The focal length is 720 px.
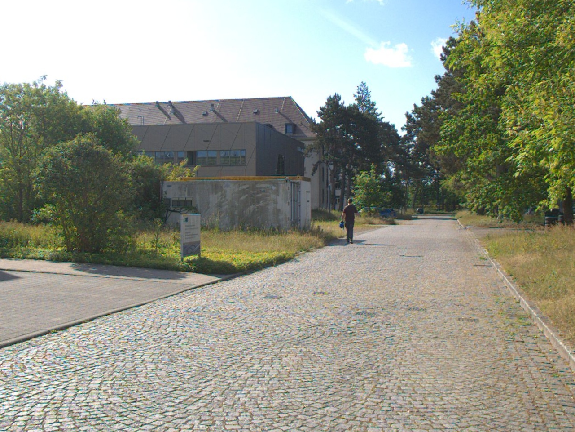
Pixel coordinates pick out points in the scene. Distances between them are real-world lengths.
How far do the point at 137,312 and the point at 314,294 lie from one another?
361 centimetres

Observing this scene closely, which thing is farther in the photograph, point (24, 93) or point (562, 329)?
point (24, 93)

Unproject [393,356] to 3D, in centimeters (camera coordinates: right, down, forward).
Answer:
(109, 138, 757)

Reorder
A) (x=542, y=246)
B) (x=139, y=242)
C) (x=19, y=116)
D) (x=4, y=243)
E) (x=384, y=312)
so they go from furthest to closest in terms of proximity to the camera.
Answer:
(x=19, y=116), (x=139, y=242), (x=4, y=243), (x=542, y=246), (x=384, y=312)

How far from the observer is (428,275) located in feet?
54.7

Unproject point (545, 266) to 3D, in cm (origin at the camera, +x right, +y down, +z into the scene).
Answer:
(553, 102, 1601)

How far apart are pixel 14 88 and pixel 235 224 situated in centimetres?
1224

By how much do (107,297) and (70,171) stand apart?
23.5 feet

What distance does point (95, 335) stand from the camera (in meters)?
8.41

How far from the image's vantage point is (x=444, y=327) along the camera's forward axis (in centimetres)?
940

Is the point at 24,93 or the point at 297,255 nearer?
the point at 297,255

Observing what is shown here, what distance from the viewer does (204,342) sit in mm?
8080

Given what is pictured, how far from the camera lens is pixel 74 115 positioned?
34.3m

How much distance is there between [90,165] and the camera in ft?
61.4

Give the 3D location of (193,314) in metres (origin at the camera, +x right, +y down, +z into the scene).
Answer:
(-1.31, 1.30, 10.02)

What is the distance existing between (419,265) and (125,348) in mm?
12643

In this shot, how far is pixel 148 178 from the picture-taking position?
107 feet

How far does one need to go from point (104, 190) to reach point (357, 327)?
38.0 feet

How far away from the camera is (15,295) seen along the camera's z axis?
11373mm

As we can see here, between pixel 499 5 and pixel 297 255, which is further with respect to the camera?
pixel 297 255

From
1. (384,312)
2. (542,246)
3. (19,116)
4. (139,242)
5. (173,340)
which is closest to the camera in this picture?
(173,340)

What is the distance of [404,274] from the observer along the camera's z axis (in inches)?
656

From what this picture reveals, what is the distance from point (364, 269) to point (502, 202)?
1910 centimetres
